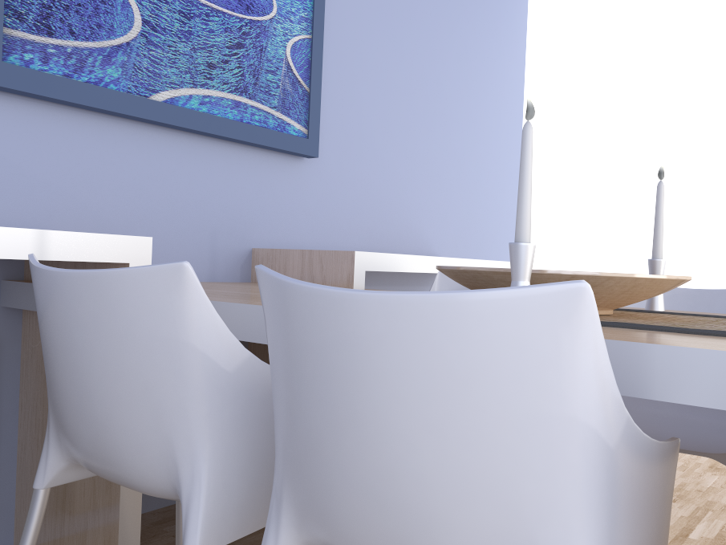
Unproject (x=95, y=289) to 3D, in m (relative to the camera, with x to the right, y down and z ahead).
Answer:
(-0.40, 0.03, 1.05)

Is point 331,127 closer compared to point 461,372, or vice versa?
point 461,372

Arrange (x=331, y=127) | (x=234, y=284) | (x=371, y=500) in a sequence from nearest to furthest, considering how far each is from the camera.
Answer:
1. (x=371, y=500)
2. (x=234, y=284)
3. (x=331, y=127)

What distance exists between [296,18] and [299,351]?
2.00 m

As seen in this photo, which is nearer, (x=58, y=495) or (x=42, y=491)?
(x=42, y=491)

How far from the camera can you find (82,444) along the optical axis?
1.17 meters

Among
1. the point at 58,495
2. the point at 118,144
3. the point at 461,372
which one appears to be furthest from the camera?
the point at 118,144

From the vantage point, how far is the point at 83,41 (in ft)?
6.22

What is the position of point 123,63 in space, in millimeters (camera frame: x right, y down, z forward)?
(-674, -588, 1997)

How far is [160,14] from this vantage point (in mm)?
2086

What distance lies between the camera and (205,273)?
2355 millimetres

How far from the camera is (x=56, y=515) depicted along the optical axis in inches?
68.7

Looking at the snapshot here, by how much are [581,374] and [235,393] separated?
0.57 m

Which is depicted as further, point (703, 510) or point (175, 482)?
point (703, 510)

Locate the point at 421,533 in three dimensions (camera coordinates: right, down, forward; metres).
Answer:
(0.06, 0.28, 0.76)

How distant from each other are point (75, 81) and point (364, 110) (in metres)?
1.38

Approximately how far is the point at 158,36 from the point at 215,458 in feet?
4.80

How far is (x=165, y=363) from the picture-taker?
104 cm

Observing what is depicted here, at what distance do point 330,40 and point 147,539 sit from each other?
75.5 inches

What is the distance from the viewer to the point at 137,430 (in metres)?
1.07

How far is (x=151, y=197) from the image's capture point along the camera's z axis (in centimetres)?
217

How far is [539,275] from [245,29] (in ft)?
5.09

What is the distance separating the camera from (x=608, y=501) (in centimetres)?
72
